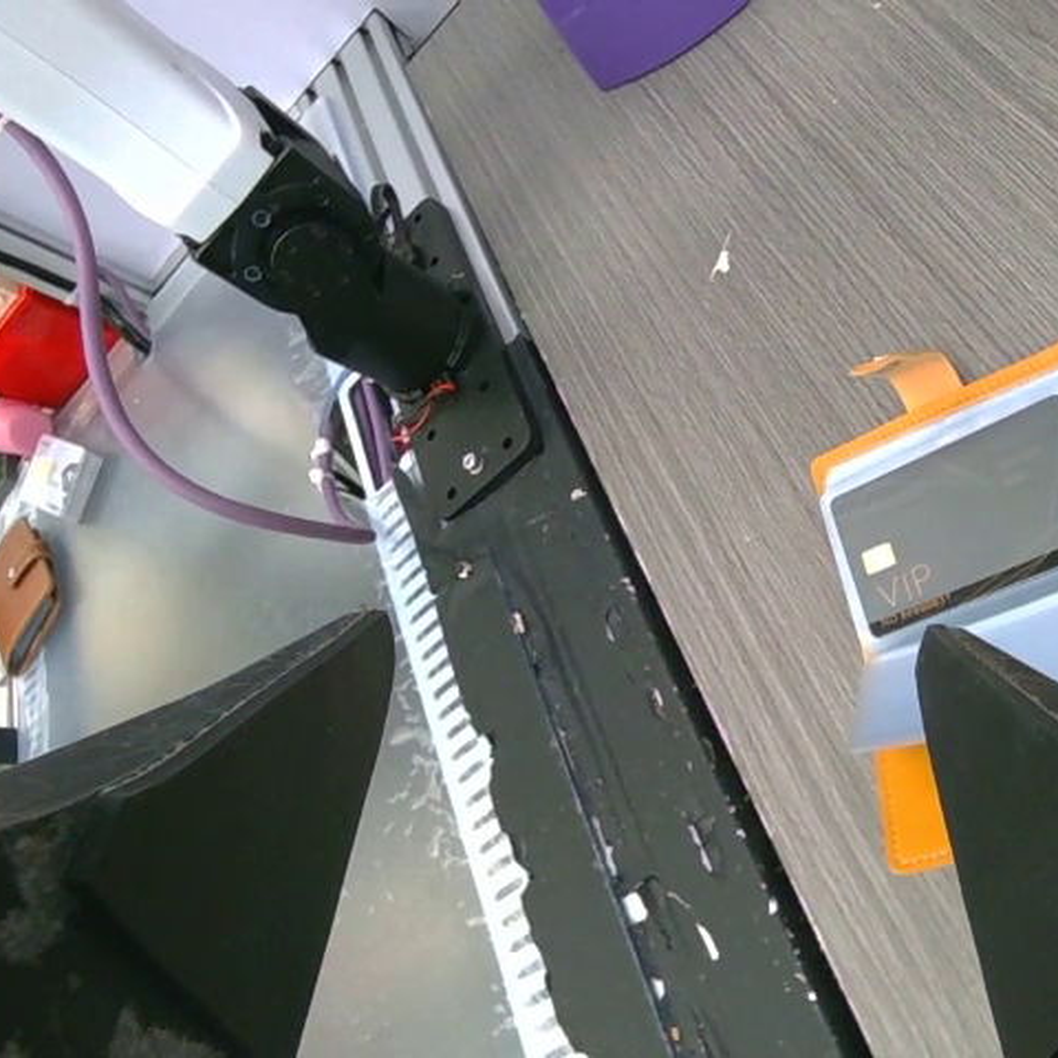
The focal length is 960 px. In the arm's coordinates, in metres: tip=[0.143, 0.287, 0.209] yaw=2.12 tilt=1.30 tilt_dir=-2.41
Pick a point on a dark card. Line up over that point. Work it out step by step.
Dark card: pixel (977, 512)
Spot straight below the gripper: (1001, 768)
Offset right in the picture ≈ 0.008 m (measured in the arm's xy plane; from this camera angle, the point appears left of the landing spot)
Offset up in the picture ≈ 0.080 m
Picture right, in the arm's axes = (cos(yaw), sin(yaw)) = (cos(2.12), sin(2.12)) = (-0.522, 0.853)
Picture up, in the arm's axes = (-sin(yaw), cos(yaw)) = (-0.853, -0.522)
Move = offset right × picture right + offset up × picture up = 0.008 × (-0.522, 0.853) + 0.080 × (-0.853, -0.522) = (-0.072, -0.035) m
Target = tip + move = (0.143, 0.287) + (-0.072, -0.035) = (0.071, 0.252) m
Length of the move = √((-0.072)² + (-0.035)²) = 0.080 m
Lined up to begin with (within 0.02 m)? 0.080 ≥ 0.02, so no
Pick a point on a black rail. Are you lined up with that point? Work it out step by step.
Black rail: pixel (607, 728)
Spot straight below the gripper: (1001, 768)
Offset right in the picture ≈ -0.157 m
Offset up in the picture ≈ 0.027 m
Picture right, in the arm's axes = (cos(yaw), sin(yaw)) = (cos(2.12), sin(2.12)) = (-0.522, 0.853)
Picture up, in the arm's axes = (-sin(yaw), cos(yaw)) = (-0.853, -0.522)
Move = offset right × picture right + offset up × picture up = -0.157 × (-0.522, 0.853) + 0.027 × (-0.853, -0.522) = (0.059, -0.148) m
Target = tip + move = (0.143, 0.287) + (0.059, -0.148) = (0.202, 0.139) m
Length of the move = √(0.059² + (-0.148)²) = 0.159 m
Lined up (within 0.02 m)? 0.159 ≥ 0.02, so no
